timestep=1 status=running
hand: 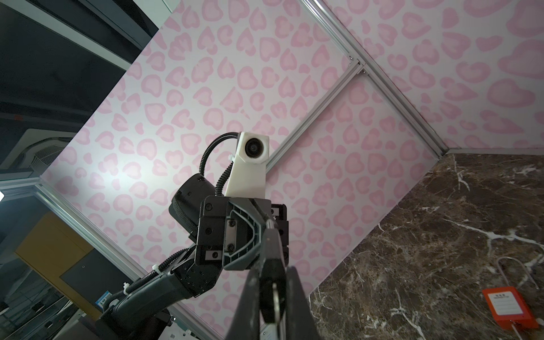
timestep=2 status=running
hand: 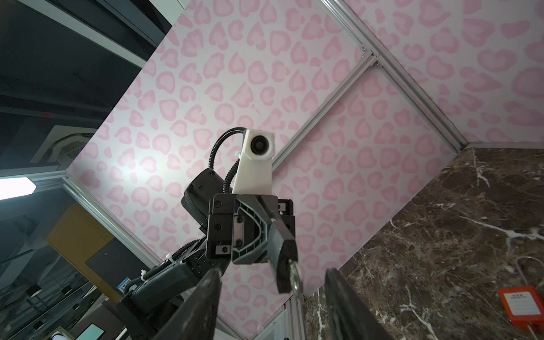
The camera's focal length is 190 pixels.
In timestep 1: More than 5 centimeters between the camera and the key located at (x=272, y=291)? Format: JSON {"result": true}
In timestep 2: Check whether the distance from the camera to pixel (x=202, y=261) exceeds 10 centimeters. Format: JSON {"result": true}
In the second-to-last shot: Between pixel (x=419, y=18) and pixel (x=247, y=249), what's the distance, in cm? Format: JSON {"result_cm": 58.3}
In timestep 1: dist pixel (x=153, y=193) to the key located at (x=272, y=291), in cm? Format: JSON {"result_cm": 73.1}
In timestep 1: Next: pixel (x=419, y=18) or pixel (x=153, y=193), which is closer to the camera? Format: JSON {"result": "pixel (x=419, y=18)"}
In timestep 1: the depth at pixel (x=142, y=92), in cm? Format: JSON {"result_cm": 64.6}
